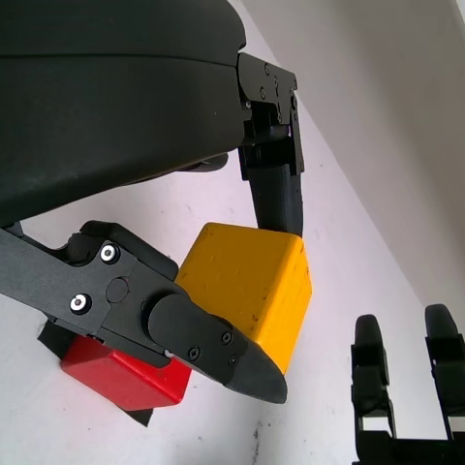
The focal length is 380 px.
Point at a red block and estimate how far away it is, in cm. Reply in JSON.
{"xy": [124, 375], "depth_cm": 17.3}
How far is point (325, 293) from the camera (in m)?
0.443
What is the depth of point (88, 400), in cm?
19.7
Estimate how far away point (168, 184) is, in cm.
28.8
